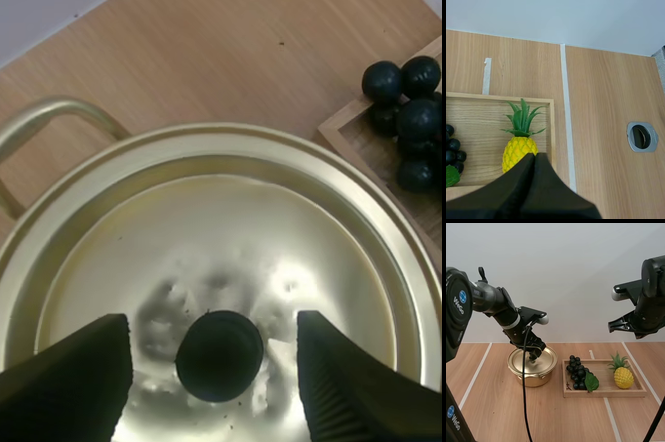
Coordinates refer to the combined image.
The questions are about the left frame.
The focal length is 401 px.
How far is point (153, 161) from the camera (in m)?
0.150
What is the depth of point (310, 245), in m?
0.154
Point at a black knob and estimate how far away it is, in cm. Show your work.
Pixel: (220, 357)
Edges: (184, 338), (256, 374)
Size in pixels = √((256 - 184)² + (374 - 338)²) = 80 px
Physical size ≈ 2.5 cm
Distance = focal length × physical size / size in pixels = 401 × 2.5 / 80 = 12.5 cm
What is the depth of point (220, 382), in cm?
11.8
